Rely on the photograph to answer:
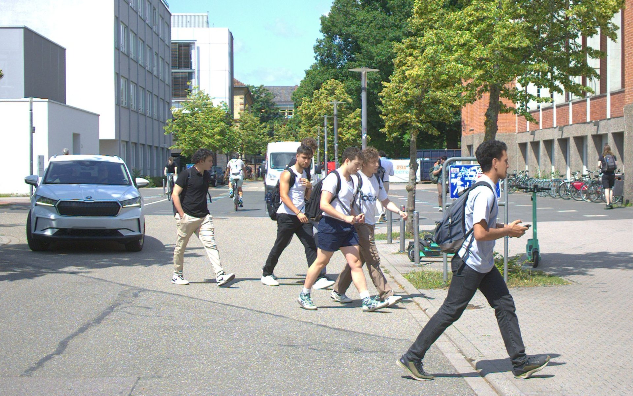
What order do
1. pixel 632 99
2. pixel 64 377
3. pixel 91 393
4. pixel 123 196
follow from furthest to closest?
pixel 632 99 > pixel 123 196 > pixel 64 377 > pixel 91 393

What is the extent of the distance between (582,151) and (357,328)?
40.5m

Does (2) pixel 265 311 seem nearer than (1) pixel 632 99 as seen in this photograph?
Yes

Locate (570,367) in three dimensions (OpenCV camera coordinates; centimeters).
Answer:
(202, 136, 891)

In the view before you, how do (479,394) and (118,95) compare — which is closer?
(479,394)

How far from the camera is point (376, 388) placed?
8123mm

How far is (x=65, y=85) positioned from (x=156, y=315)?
2059 inches

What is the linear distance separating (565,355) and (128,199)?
10519 millimetres

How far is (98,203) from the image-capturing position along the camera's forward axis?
18.4 meters

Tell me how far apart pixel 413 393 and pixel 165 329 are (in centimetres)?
352

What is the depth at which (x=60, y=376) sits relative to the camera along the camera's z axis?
830cm

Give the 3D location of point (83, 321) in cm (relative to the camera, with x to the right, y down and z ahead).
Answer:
(-227, 125, 1112)

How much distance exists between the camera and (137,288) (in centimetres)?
1433

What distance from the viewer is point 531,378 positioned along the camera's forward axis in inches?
315

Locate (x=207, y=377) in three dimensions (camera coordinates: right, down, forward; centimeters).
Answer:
(-80, 135, 837)

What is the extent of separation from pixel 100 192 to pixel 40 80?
129ft

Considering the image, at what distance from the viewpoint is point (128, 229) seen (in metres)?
18.4

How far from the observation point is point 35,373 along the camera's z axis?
8.47m

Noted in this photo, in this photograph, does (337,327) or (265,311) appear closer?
(337,327)

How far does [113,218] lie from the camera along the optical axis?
18.5 meters

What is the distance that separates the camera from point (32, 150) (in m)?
53.0

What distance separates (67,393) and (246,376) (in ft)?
4.49

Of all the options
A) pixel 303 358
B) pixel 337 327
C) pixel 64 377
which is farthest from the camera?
pixel 337 327
